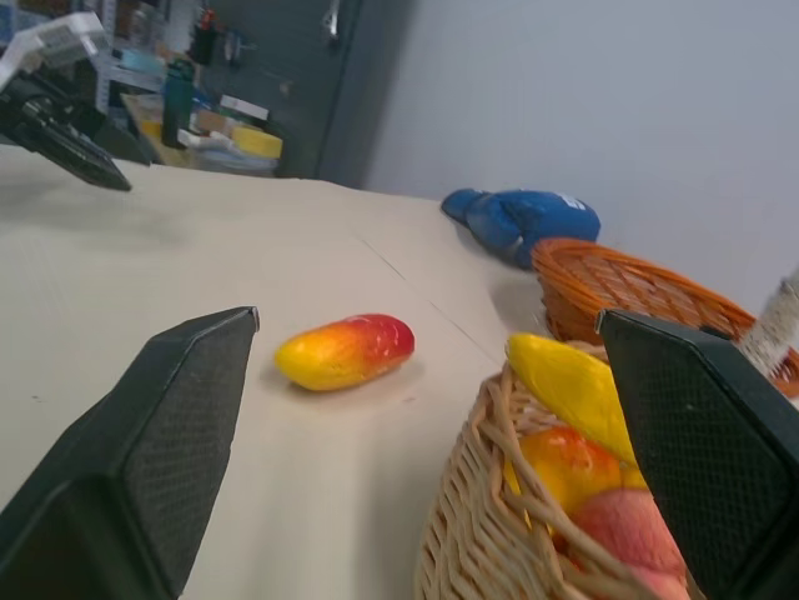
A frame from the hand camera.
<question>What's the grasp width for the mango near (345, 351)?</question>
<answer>Somewhere near 0.046 m.</answer>
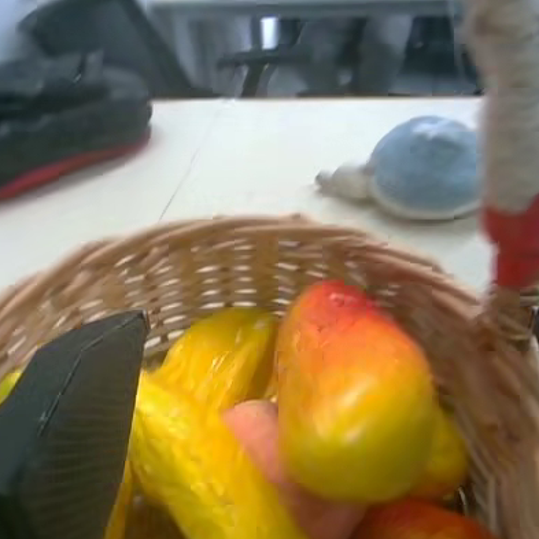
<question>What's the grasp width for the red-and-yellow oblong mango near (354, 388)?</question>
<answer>Somewhere near 0.047 m.</answer>
